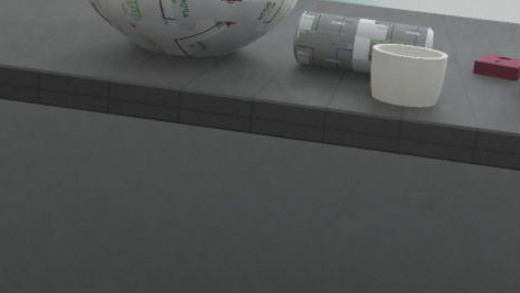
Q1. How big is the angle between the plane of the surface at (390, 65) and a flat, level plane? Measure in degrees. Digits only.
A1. 88

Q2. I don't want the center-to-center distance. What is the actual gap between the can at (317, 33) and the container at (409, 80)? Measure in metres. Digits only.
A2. 0.035

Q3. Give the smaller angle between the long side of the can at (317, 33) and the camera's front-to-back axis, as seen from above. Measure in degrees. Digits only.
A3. 75

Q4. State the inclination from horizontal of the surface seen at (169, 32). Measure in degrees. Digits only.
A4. 43

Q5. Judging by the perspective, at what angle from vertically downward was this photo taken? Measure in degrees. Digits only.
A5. 73

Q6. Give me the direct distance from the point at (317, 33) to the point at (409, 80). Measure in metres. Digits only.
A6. 0.144

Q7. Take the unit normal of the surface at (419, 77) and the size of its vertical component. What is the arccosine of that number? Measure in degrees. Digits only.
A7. 86

